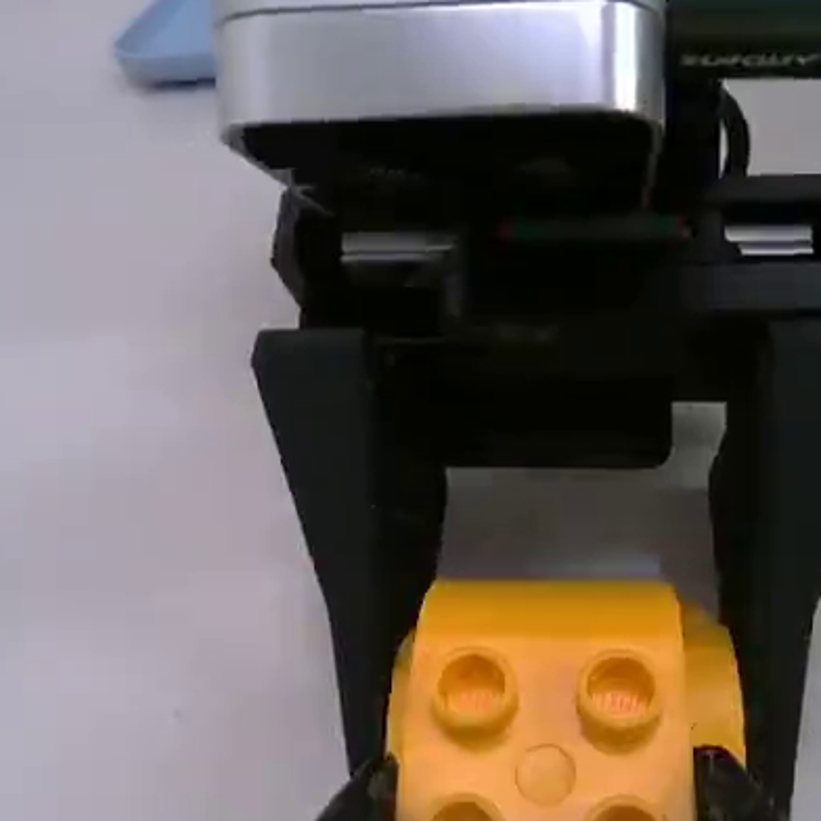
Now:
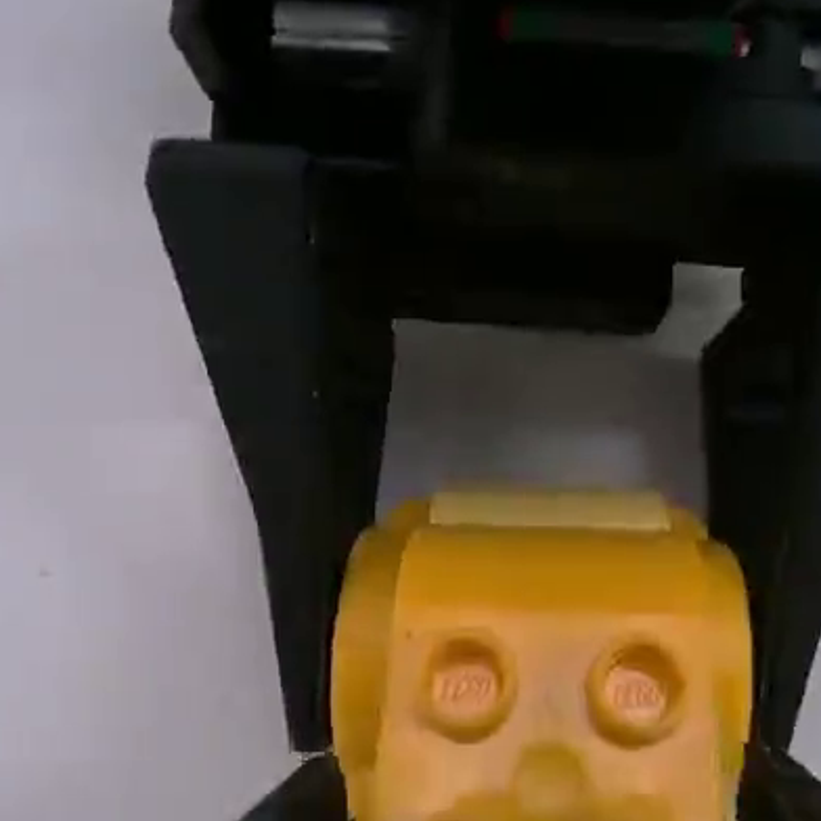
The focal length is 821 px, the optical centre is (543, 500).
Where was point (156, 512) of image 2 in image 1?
[262, 669]
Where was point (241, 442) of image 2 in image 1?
[337, 584]
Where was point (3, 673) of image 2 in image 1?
[134, 815]
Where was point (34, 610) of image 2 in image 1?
[161, 759]
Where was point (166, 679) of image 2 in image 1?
[271, 813]
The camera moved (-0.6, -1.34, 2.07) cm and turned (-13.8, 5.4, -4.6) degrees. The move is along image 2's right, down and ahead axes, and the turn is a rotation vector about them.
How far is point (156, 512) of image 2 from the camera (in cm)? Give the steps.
Match in image 1: (262, 669)
Lens distortion: small
With the camera's turn undone = (262, 669) rotated by (13.8, -5.4, 4.6) degrees = (173, 445)
Parallax in y = 445 - 512 = -67 px
Pixels from centre = 445 - 500 = -55 px
Depth = (focal length * move down - pixels from centre * move ahead) / parallax = (821 * (-1.34) - (-55) * 2.07) / (-67) = (-1100.14 - (-113.85)) / (-67) = -986.29 / (-67) = 14.7 cm
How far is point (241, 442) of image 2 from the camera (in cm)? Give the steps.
Match in image 1: (337, 584)
Lens distortion: small
With the camera's turn undone = (337, 584) rotated by (13.8, -5.4, 4.6) degrees = (252, 364)
Parallax in y = 364 - 442 = -78 px
Pixels from centre = 364 - 500 = -136 px
Depth = (focal length * move down - pixels from centre * move ahead) / parallax = (821 * (-1.34) - (-136) * 2.07) / (-78) = (-1100.14 - (-281.52)) / (-78) = -818.62 / (-78) = 10.5 cm
